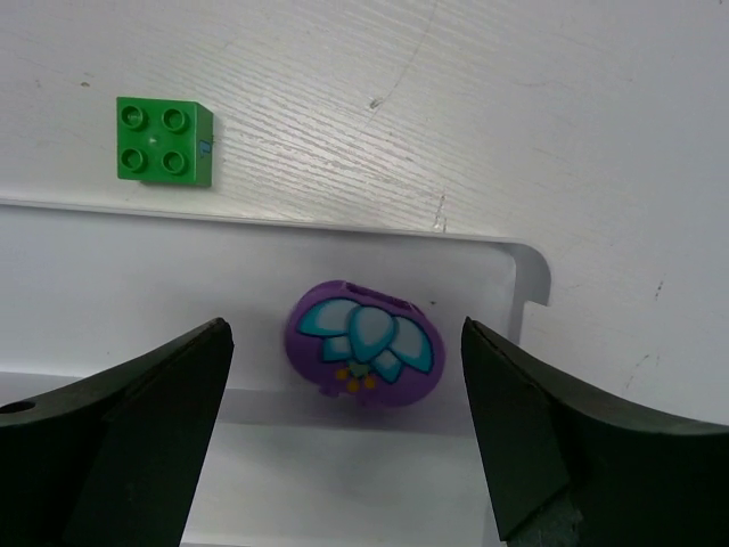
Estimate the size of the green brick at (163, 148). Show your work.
Real span ≈ 3.1 cm
Edges: (161, 182), (166, 101)
Apparent span = √((166 − 161)² + (182 − 101)²) = 81 px
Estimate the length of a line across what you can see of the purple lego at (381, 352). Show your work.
Real span ≈ 6.3 cm
Edges: (288, 321), (441, 372)
Apparent span = √((441 − 288)² + (372 − 321)²) = 161 px
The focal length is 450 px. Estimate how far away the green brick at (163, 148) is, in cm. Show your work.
Depth = focal length × real span ÷ apparent span = 450 × 3.1 ÷ 81 = 17.2 cm
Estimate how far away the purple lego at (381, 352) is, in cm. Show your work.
Depth = focal length × real span ÷ apparent span = 450 × 6.3 ÷ 161 = 17.6 cm
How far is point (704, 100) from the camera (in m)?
0.194
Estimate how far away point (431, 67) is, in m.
0.189
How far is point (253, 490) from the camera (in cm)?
21.3
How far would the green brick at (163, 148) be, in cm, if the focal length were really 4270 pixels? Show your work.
Depth = focal length × real span ÷ apparent span = 4270 × 3.1 ÷ 81 = 163.4 cm
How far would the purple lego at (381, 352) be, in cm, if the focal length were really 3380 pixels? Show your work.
Depth = focal length × real span ÷ apparent span = 3380 × 6.3 ÷ 161 = 132.3 cm
